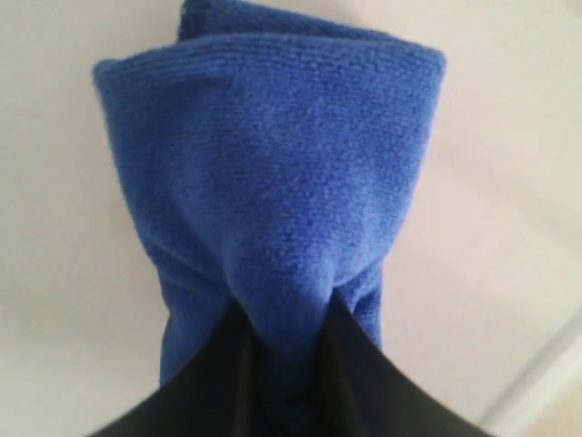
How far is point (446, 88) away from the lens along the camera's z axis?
13.6 centimetres

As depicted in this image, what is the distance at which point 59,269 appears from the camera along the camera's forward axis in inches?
5.76

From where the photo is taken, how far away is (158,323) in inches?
6.07

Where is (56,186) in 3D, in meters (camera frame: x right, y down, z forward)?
(-0.071, -0.004, 0.139)

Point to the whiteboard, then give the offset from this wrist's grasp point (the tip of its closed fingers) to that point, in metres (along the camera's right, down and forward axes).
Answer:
[492, 181], offset (0.066, -0.038, 0.026)

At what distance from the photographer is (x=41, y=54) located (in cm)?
12.7

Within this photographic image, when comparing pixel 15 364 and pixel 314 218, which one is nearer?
pixel 314 218

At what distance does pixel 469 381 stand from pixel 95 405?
13.7 centimetres

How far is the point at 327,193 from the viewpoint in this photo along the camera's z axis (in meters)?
0.092

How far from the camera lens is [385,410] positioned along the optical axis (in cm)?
6.1

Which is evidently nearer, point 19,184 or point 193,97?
point 193,97

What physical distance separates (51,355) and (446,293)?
138 millimetres

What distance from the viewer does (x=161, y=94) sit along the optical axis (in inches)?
3.72

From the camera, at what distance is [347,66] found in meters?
0.094

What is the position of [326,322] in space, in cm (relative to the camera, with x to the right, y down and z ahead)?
(0.7, 2.5, 9.0)

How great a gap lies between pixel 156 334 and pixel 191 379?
9.5 centimetres

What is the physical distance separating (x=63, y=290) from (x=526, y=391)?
0.170 meters

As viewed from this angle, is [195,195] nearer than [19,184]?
Yes

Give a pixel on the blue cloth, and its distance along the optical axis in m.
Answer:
(274, 173), 0.091 m
